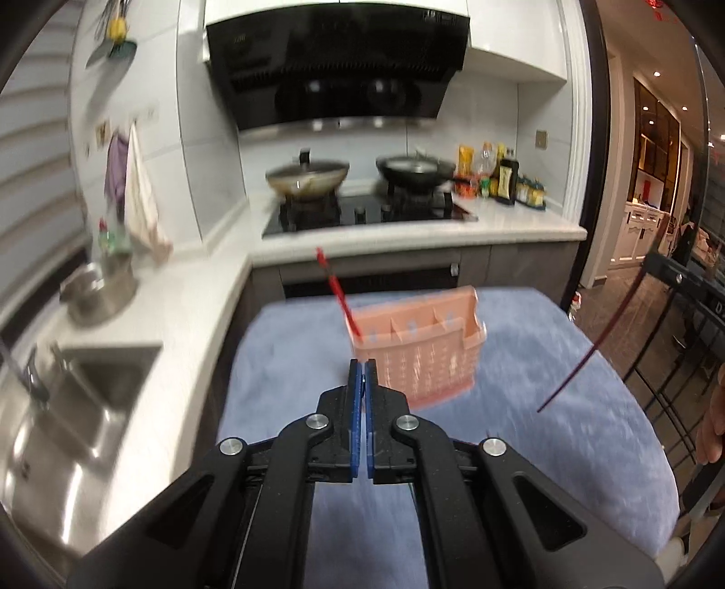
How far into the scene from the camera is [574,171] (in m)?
0.864

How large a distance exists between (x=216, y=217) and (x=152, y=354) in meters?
0.579

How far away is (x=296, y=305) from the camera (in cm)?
63.2

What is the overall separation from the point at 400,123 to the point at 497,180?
52.5 centimetres

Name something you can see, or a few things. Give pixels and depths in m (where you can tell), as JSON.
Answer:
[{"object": "blue cloth", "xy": [281, 362], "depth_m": 0.476}, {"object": "pink slotted basket", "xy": [418, 351], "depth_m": 0.326}, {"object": "sink", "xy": [73, 407]}, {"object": "dark red chopstick", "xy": [588, 356]}]

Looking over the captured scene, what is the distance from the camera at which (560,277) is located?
40.41 inches

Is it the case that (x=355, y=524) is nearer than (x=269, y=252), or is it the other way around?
(x=355, y=524)

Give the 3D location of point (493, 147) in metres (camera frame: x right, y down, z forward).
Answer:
(0.654, -0.737, 1.146)

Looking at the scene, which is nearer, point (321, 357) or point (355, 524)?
point (355, 524)

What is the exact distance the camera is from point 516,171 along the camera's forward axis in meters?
1.019

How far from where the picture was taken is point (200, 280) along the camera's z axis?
25.35 inches

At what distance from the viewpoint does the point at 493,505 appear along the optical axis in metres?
0.048

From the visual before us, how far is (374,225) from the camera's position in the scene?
2.941ft

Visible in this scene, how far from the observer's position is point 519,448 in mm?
297

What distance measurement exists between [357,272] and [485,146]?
967 mm

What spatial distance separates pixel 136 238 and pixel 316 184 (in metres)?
0.639

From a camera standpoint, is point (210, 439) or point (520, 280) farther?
point (520, 280)

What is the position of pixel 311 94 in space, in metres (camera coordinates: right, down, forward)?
(-0.203, -0.796, 0.889)
